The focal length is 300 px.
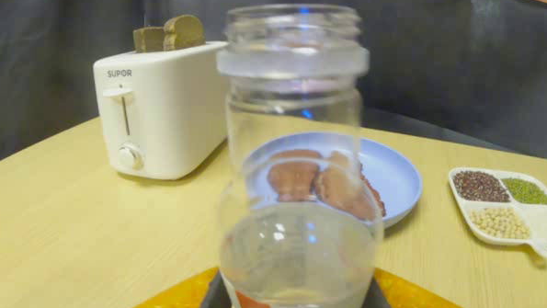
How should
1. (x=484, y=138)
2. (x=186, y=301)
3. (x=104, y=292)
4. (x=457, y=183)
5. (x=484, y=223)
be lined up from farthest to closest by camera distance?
(x=484, y=138)
(x=457, y=183)
(x=484, y=223)
(x=104, y=292)
(x=186, y=301)

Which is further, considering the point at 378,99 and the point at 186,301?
the point at 378,99

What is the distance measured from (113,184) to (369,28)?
22.28 inches

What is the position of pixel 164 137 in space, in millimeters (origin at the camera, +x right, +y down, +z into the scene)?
(-121, -21, 315)

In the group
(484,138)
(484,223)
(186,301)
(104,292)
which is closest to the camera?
(186,301)

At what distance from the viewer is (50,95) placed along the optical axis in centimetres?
56.6

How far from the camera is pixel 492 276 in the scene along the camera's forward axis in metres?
0.181

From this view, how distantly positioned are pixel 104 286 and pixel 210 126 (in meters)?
0.258

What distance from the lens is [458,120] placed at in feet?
1.803

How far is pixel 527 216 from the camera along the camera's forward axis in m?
0.227

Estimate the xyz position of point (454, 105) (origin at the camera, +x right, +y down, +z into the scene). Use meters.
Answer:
(0.374, -0.118, 0.538)

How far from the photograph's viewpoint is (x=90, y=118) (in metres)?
0.701

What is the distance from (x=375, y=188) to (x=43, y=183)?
449 mm

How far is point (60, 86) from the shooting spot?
23.19 inches

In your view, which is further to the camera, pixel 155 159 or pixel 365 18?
pixel 365 18

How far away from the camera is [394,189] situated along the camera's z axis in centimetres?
28.9

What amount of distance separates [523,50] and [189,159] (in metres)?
0.625

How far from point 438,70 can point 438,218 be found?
0.411 meters

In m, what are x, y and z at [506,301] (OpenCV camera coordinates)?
(0.178, 0.134, 0.154)

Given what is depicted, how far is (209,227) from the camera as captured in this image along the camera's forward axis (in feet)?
0.890

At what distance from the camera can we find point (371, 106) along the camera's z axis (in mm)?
642

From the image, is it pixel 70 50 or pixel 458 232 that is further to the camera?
pixel 70 50

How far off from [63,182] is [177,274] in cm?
26.2
